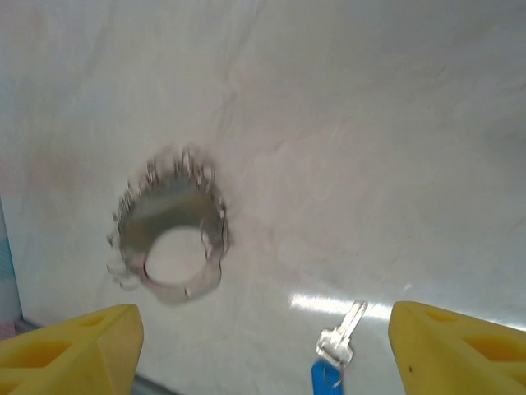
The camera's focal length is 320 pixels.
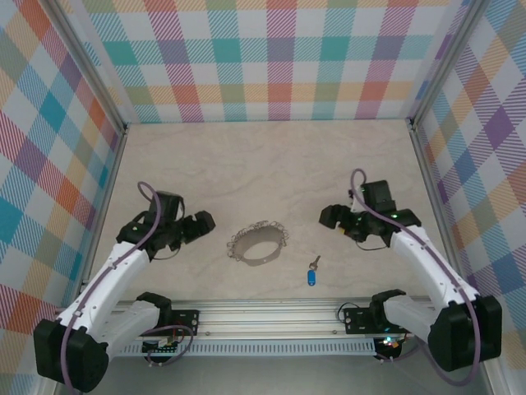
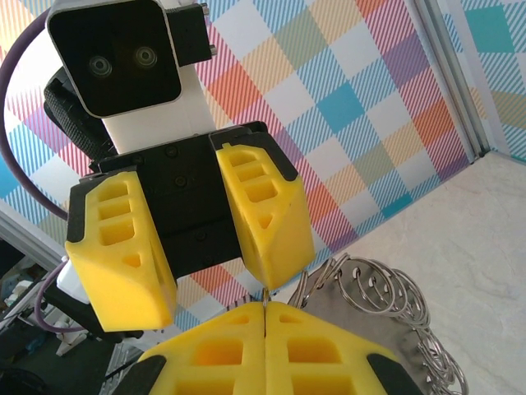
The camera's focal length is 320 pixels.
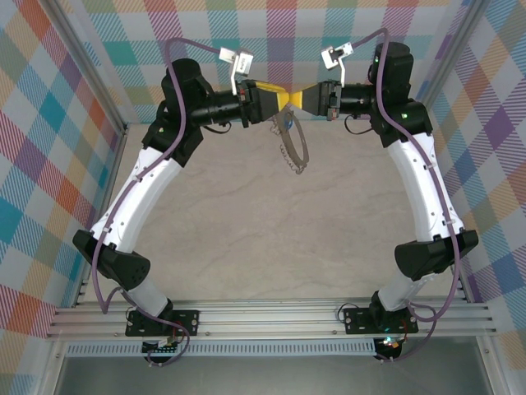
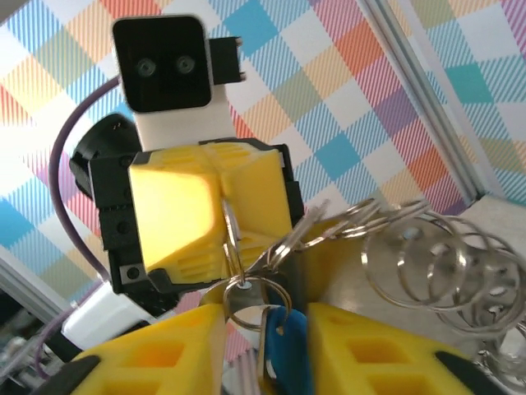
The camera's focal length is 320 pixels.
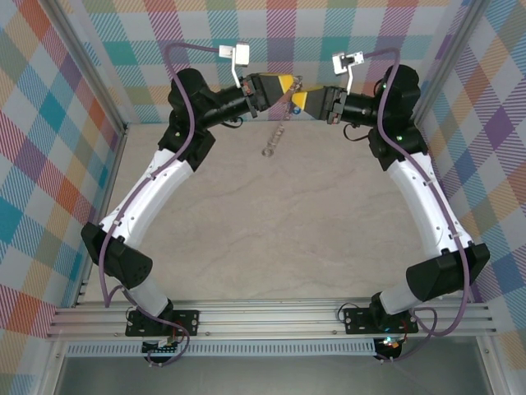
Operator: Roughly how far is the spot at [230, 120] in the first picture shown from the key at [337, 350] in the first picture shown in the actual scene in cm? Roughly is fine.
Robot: About 18cm, straight-line.
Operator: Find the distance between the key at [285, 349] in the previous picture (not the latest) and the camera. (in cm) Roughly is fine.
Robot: It's about 9cm away.
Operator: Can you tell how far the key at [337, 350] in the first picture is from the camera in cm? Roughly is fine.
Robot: Roughly 22cm from the viewpoint.
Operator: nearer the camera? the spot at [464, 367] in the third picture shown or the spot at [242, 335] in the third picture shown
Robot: Pretty sure it's the spot at [242, 335] in the third picture shown.
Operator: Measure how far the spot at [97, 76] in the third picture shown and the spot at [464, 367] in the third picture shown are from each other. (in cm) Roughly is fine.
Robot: Around 60cm.
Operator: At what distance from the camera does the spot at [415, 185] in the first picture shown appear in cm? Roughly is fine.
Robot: The spot at [415, 185] in the first picture shown sits about 18cm away.
